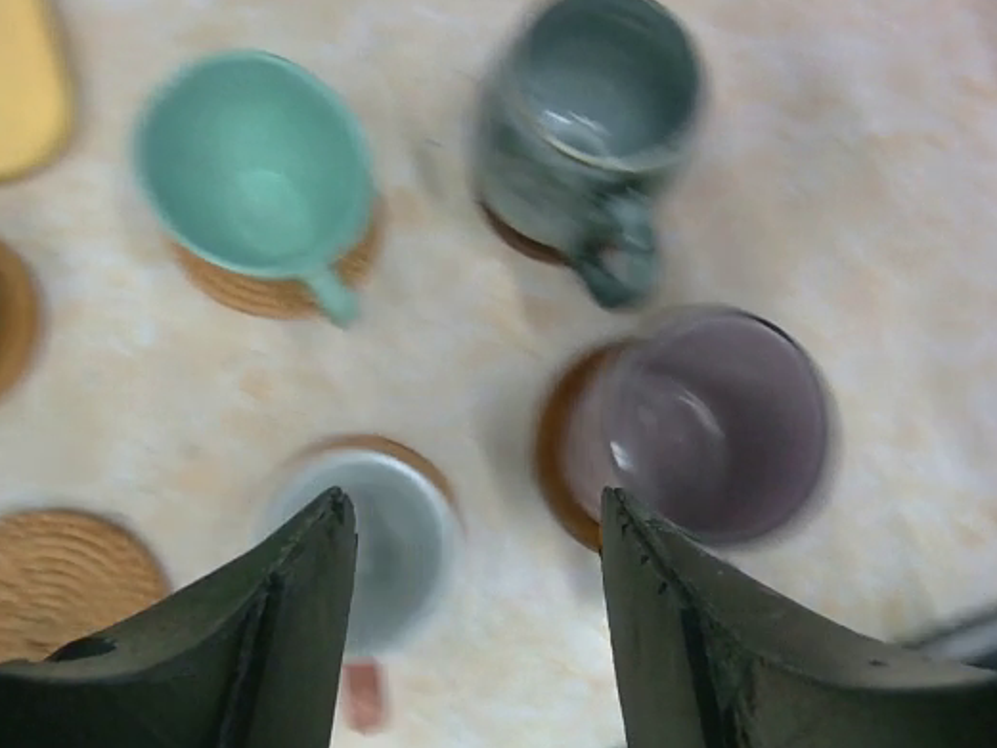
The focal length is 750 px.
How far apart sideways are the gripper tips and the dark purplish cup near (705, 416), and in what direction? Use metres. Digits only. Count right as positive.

+0.105

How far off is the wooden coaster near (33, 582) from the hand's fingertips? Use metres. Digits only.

0.254

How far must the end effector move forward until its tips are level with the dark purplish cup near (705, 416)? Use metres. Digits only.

0.143

